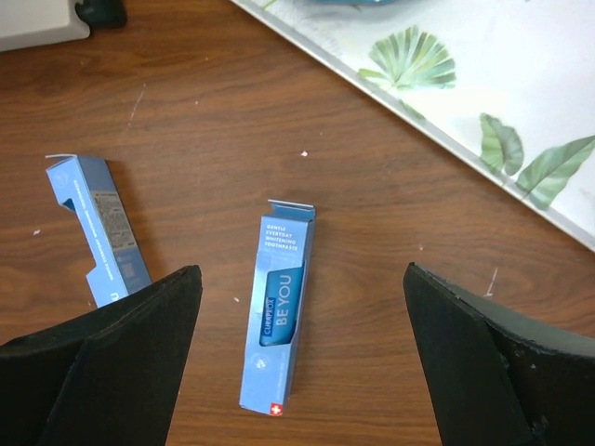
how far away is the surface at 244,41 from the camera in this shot approximately 302 millimeters
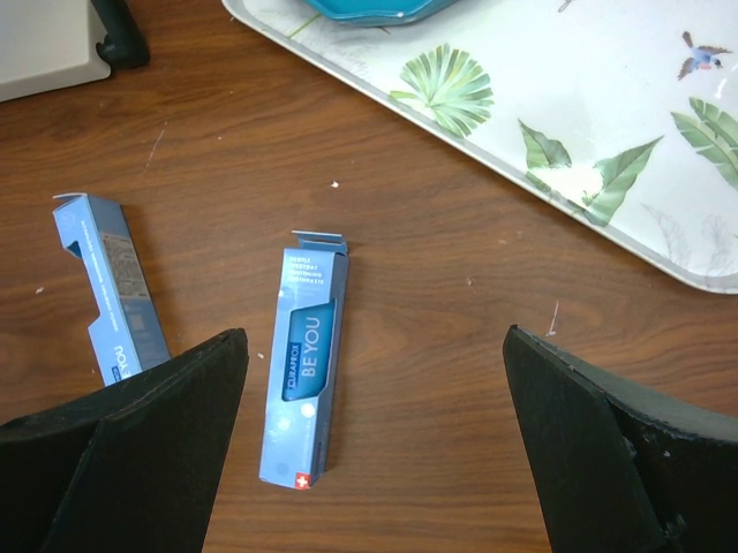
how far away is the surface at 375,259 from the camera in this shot approximately 328 millimeters
